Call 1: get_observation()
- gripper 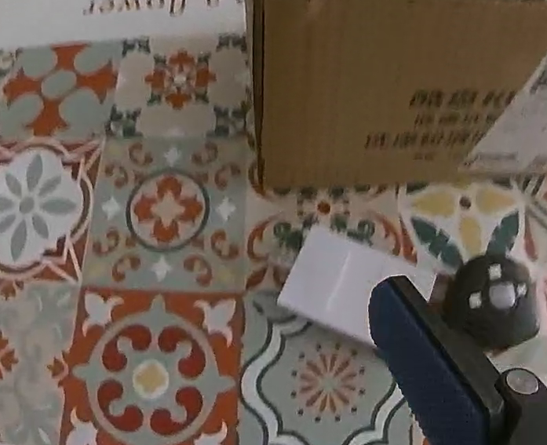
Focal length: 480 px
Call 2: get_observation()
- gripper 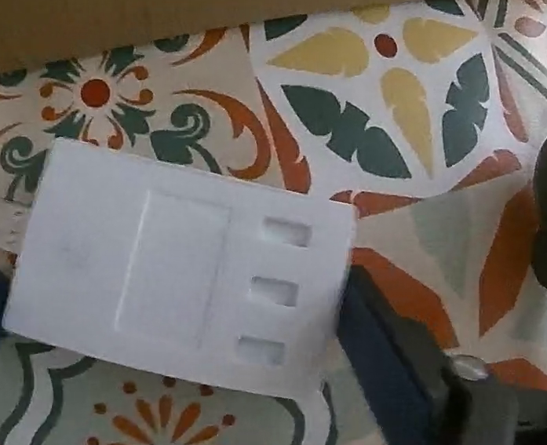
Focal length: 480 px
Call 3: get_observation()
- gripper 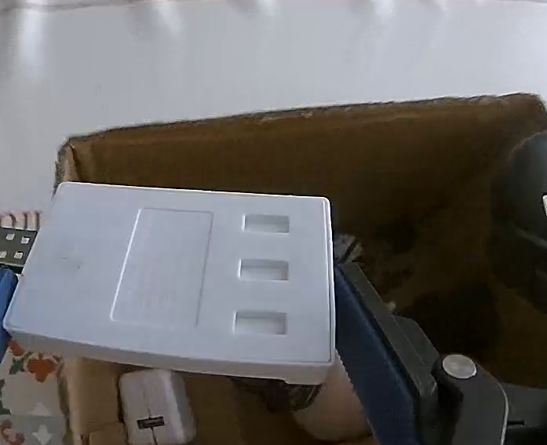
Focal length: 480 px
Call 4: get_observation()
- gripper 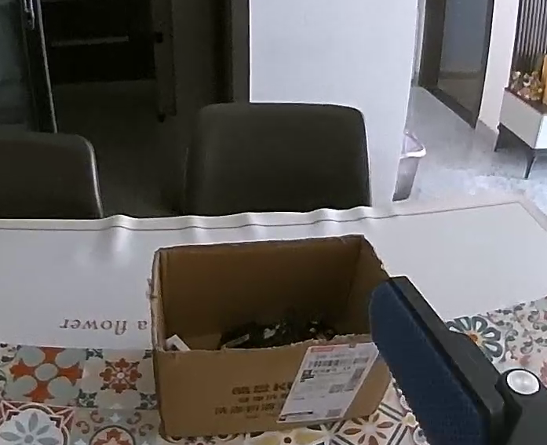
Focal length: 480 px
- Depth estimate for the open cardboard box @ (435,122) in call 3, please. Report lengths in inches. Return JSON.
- {"estimate_in": 8.4}
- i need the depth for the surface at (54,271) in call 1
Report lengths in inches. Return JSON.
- {"estimate_in": 10.4}
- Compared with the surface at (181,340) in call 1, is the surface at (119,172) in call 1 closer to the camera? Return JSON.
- {"estimate": false}
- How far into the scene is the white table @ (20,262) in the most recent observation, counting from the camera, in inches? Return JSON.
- {"estimate_in": 27.0}
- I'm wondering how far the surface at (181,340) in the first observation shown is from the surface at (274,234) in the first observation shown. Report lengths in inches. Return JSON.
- {"estimate_in": 3.1}
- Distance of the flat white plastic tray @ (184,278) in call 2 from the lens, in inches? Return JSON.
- {"estimate_in": 4.2}
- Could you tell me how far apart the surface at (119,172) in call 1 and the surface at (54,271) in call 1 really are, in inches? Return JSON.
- {"estimate_in": 3.0}
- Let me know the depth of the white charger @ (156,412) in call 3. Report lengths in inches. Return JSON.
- {"estimate_in": 9.0}
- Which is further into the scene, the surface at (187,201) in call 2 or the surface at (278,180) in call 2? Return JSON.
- {"estimate": "surface at (278,180) in call 2"}
